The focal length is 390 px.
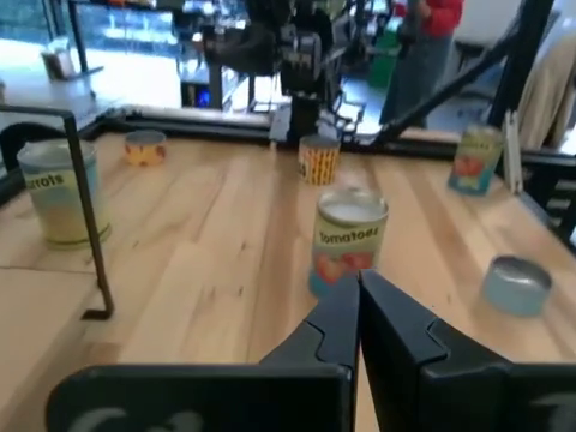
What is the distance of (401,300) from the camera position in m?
0.082

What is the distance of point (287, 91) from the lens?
0.691 m

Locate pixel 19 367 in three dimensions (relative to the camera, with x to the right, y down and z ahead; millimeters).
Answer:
(-171, 97, 260)

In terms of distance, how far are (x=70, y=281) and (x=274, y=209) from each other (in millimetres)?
269

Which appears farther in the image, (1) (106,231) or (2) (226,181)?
(2) (226,181)

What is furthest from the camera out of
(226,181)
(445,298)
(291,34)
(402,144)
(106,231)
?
(402,144)

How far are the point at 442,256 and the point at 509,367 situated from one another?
1.509 feet

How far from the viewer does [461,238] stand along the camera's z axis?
0.500m

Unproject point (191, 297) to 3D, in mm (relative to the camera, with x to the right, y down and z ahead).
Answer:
(-93, 79, 385)

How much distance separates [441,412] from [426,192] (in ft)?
1.974

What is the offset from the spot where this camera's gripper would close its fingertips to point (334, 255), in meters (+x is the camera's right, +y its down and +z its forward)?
(0.024, 0.016, 0.246)

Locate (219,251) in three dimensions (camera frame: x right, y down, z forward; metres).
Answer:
(-0.077, 0.040, 0.449)

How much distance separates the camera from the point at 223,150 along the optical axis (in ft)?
2.309

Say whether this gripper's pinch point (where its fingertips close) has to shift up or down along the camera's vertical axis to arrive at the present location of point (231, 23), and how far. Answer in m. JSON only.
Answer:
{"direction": "up", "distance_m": 0.288}

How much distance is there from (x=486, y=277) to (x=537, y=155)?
486 mm

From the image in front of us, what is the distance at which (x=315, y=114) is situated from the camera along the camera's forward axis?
702 millimetres

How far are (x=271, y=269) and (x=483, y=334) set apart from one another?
8.76 inches

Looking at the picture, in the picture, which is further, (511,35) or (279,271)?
(511,35)

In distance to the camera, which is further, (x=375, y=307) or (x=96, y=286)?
(x=96, y=286)

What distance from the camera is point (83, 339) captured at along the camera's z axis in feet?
1.104

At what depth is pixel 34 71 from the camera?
3.857 metres

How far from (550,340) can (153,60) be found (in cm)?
476.7

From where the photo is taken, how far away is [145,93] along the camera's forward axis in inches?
135.01

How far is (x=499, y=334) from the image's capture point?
35.7 cm

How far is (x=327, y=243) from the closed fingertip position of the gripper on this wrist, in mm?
245

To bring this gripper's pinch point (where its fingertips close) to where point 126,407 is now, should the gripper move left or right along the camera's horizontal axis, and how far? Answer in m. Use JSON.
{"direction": "left", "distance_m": 0.034}

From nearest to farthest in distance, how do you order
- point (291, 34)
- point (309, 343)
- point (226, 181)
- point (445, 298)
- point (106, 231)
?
point (309, 343), point (445, 298), point (106, 231), point (291, 34), point (226, 181)
